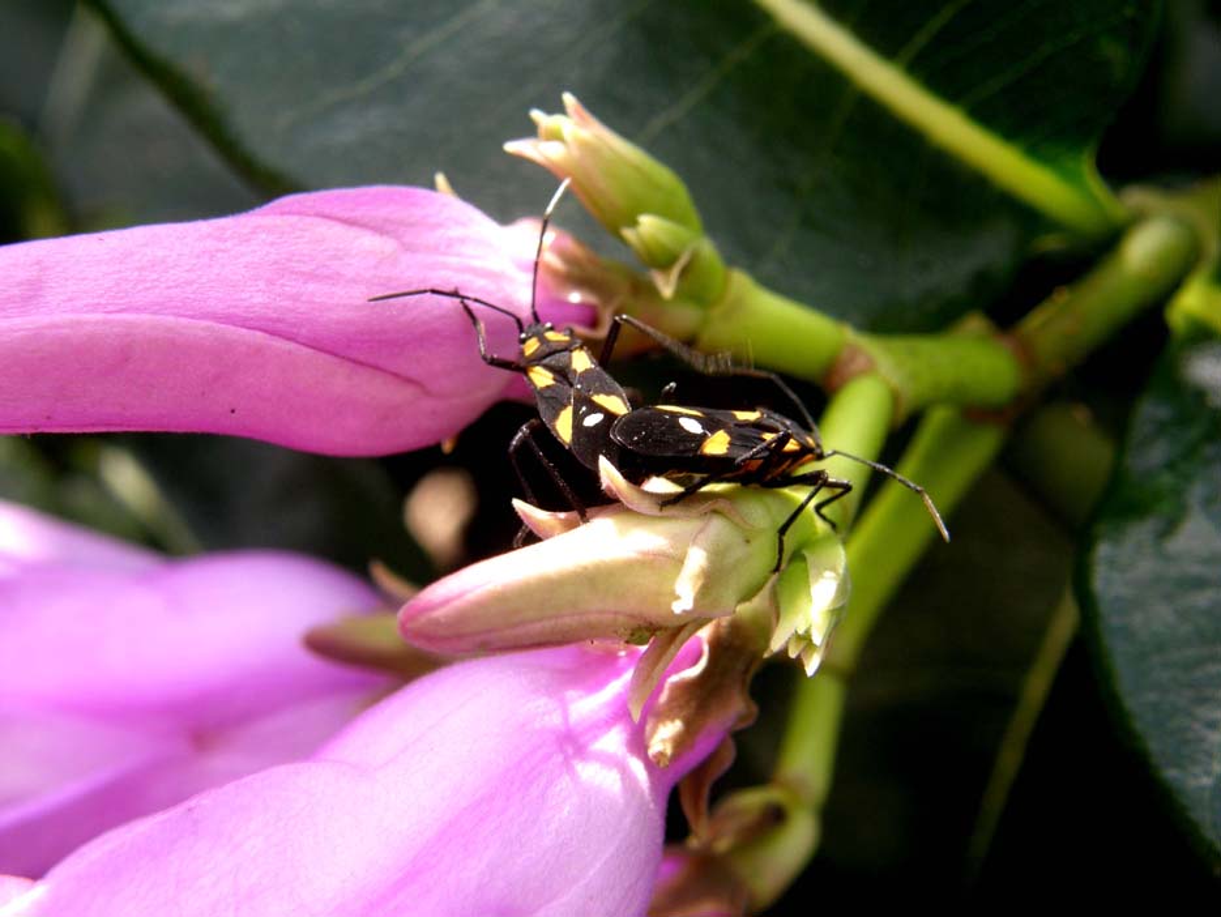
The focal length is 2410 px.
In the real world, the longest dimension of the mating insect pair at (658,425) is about three centimetres.
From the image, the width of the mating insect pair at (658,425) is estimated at one centimetre.
